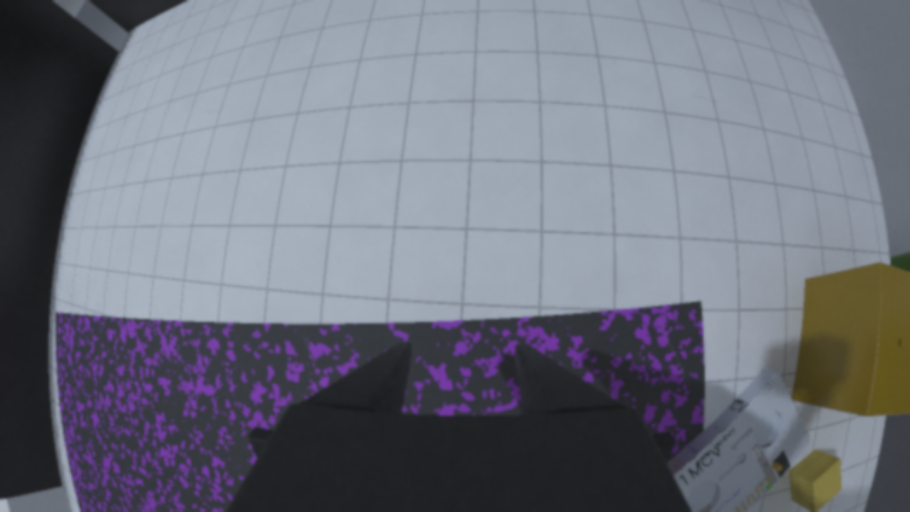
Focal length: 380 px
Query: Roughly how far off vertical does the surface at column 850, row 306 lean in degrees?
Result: 0°.
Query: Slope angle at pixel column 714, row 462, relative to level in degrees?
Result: 0°.
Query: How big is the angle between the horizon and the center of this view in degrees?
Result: 77°.
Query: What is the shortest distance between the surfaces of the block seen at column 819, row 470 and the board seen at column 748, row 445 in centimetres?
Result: 1.8 centimeters.
